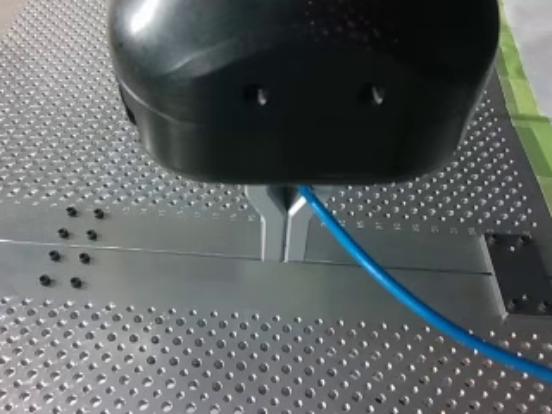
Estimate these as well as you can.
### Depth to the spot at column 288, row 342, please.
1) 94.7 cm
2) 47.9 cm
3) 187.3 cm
2

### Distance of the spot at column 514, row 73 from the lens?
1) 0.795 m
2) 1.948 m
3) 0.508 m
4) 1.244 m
1

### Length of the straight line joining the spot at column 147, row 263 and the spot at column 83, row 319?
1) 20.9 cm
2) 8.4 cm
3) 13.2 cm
2

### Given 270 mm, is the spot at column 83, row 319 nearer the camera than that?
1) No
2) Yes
1

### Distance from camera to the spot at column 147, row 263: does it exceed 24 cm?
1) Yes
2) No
1

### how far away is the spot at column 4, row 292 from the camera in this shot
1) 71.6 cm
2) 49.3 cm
2

